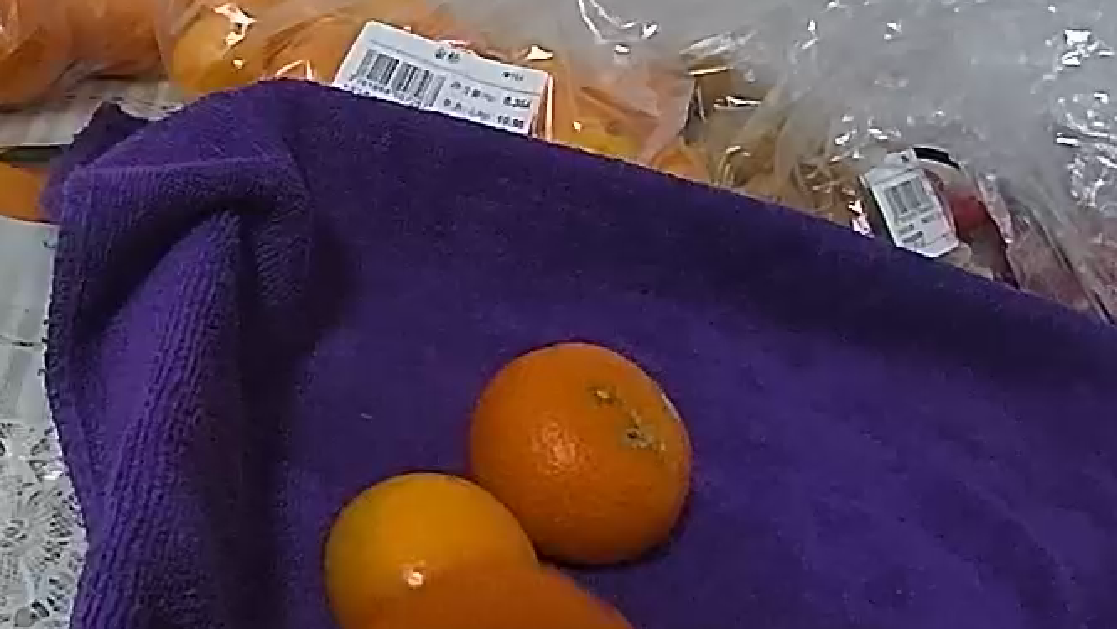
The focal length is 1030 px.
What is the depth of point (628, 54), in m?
0.31
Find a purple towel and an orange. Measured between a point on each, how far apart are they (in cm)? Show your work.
Purple towel: pixel (948, 485), depth ≈ 25.1 cm
Orange: pixel (586, 447), depth ≈ 17.7 cm
Offset in the image plane ≈ 10.4 cm
Depth offset = 25.1 - 17.7 = 7.4 cm
Straight-line distance = √(offset in the image plane² + depth offset²) = √(10.4² + 7.4²) = 12.8 cm
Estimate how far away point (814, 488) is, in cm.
23.4
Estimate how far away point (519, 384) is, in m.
0.18
